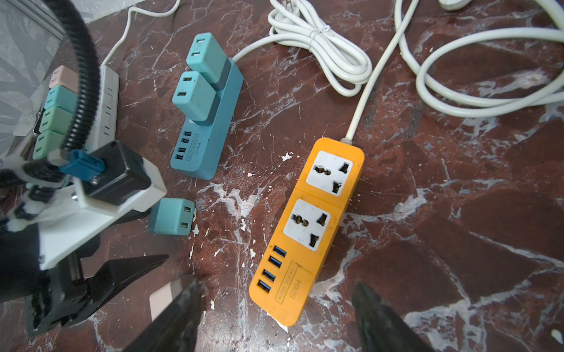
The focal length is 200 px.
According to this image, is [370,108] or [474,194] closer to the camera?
[474,194]

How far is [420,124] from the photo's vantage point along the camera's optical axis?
0.205m

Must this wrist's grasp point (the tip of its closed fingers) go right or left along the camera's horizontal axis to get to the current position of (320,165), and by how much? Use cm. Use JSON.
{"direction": "right", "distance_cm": 4.4}

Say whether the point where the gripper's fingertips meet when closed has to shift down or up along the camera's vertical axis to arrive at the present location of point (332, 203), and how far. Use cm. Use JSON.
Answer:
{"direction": "up", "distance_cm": 2.9}

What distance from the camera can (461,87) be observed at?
7.96 inches

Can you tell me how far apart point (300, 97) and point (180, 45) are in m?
0.279

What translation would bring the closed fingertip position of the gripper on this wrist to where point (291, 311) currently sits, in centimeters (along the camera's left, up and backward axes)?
(-1.3, -5.4, -7.0)

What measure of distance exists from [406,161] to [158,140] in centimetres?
34.6

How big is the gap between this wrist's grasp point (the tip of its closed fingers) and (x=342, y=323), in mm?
124

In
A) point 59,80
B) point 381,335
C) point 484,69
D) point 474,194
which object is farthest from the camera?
point 59,80

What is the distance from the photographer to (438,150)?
7.59 inches

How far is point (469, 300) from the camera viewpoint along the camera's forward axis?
0.156 meters

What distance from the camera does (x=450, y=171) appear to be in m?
0.185

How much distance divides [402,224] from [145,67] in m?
0.494

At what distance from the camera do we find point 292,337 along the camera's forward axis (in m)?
0.186

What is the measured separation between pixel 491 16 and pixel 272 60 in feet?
0.817

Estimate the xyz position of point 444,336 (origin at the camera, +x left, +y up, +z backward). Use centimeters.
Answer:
(-13.3, -11.6, -15.5)

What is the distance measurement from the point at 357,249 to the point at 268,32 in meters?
0.316

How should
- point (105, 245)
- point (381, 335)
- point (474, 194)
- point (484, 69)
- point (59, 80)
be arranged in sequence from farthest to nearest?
1. point (59, 80)
2. point (105, 245)
3. point (484, 69)
4. point (474, 194)
5. point (381, 335)

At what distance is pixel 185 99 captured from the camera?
21.5cm

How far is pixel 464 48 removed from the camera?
0.213 metres

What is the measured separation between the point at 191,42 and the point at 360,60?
314 mm

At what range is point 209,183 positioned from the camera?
26.7 centimetres

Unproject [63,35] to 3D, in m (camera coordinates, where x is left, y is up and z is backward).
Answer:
(0.657, 0.414, -0.615)

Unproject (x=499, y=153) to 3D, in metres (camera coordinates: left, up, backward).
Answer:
(-0.200, 0.020, -0.177)

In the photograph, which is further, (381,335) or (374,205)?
(374,205)

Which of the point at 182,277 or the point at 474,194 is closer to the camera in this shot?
the point at 474,194
